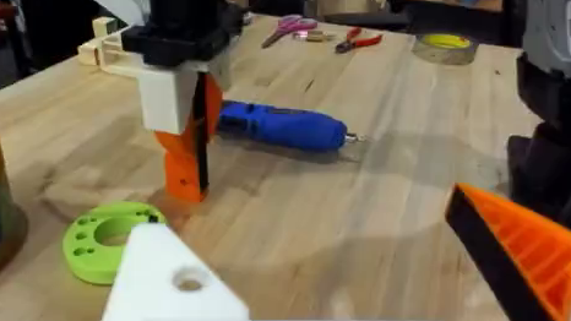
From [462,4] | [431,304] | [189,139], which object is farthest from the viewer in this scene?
[462,4]

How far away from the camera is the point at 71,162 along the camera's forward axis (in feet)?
1.615

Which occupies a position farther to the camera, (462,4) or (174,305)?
(462,4)

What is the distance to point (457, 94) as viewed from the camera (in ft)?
2.287

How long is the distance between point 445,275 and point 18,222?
38.8 centimetres

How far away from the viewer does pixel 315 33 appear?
90.6 centimetres

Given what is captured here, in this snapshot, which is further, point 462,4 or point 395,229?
point 462,4

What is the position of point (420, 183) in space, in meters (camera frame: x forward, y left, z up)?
(0.499, -0.146, -0.025)

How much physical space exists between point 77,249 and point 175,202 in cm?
11.2

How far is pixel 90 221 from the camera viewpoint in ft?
1.255

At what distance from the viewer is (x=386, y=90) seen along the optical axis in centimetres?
70.2

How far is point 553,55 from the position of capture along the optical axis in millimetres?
365

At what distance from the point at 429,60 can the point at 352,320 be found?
1.936 feet

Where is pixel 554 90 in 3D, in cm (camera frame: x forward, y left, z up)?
(37.7, -21.3, 5.6)

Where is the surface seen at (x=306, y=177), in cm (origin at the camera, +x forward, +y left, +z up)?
(49.4, -2.3, -1.8)

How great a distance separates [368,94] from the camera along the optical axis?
68.2cm

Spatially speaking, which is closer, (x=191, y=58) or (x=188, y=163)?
(x=191, y=58)

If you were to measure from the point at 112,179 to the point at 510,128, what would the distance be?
1.672 ft

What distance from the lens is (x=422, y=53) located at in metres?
0.821

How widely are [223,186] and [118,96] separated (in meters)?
0.280

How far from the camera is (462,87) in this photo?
724mm

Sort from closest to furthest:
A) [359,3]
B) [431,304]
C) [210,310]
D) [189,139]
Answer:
[210,310] → [431,304] → [189,139] → [359,3]

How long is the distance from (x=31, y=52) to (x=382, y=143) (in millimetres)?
2140
